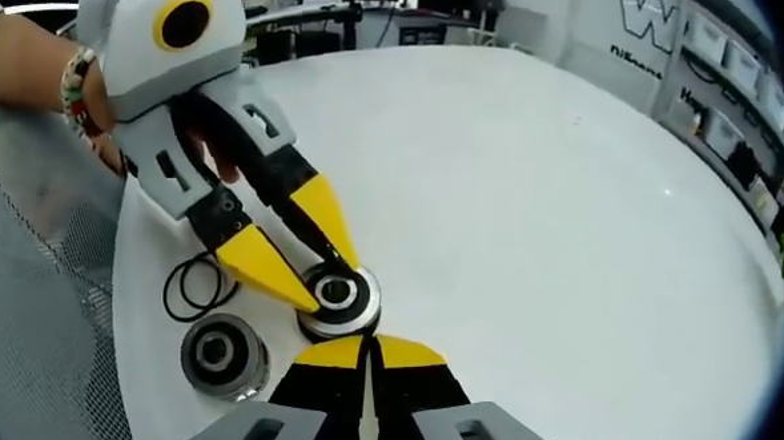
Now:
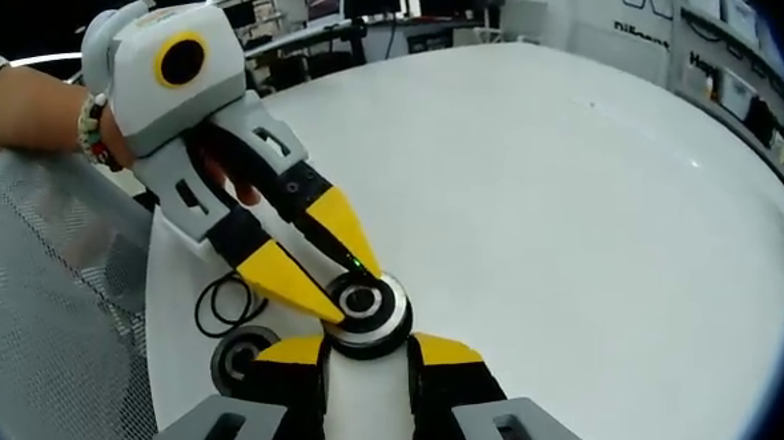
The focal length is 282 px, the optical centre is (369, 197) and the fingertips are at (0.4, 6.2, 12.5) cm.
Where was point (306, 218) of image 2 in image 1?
[289, 204]
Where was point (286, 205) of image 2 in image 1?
[269, 188]
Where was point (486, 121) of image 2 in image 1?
[474, 126]
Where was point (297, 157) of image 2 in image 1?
[285, 140]
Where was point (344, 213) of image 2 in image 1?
[327, 202]
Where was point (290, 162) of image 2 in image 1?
[278, 144]
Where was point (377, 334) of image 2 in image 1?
[351, 326]
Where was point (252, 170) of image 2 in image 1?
[237, 148]
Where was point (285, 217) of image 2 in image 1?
[264, 199]
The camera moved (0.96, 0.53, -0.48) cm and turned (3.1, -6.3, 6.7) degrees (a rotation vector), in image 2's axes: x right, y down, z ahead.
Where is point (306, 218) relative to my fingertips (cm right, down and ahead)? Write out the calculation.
In image 1: (289, 204)
Lens distortion: small
Corrected for the turn = (289, 204) rotated by (-3.1, 6.3, -6.7) degrees = (324, 226)
Parallax in x = 324 - 306 = 18 px
Pixels from centre = 324 - 369 = -45 px
Depth = (focal length * move right - pixels from centre * move ahead) / parallax = (282 * 0.96 - (-45) * (-0.48)) / 18 = (270.72 - 21.6) / 18 = 249.12 / 18 = 13.8 cm
Right of the camera = (x - centre x) * depth / focal length = (306 - 369) * 13.8 / 282 = -3.1 cm
Down from the camera = (y - centre y) * depth / focal length = (218 - 197) * 13.8 / 282 = 1.0 cm
Offset = (right, down, depth) - fingertips = (-3.1, 1.0, 13.8) - (0.4, 6.2, 12.5) = (-3.5, -5.2, 1.3) cm
Between the fingers? no
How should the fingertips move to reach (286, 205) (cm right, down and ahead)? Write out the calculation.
In image 1: (269, 188)
Lens distortion: small
Corrected for the turn = (269, 188) rotated by (-3.1, 6.3, -6.7) degrees = (303, 213)
Parallax in x = 303 - 286 = 17 px
Pixels from centre = 303 - 369 = -66 px
Depth = (focal length * move right - pixels from centre * move ahead) / parallax = (282 * 0.96 - (-66) * (-0.48)) / 17 = (270.72 - 31.68) / 17 = 239.04 / 17 = 14.1 cm
Right of the camera: about -4.3 cm
Down from the camera: about 0.4 cm
Offset = (right, down, depth) - fingertips = (-4.3, 0.4, 14.1) - (0.4, 6.2, 12.5) = (-4.7, -5.8, 1.6) cm
Between the fingers? no
